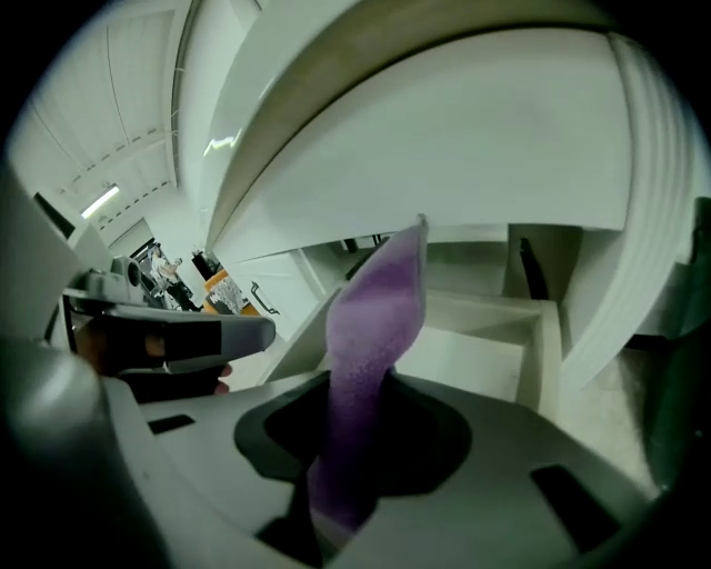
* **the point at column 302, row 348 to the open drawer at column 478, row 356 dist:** 7.7 inches
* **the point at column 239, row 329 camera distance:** 3.5 inches
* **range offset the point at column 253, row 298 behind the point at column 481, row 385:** 18.1 inches
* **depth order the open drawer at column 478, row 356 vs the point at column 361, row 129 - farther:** The open drawer at column 478, row 356
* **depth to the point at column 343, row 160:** 3.4 inches
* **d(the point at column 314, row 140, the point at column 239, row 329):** 5.0 inches
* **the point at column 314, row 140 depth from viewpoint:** 3.3 inches
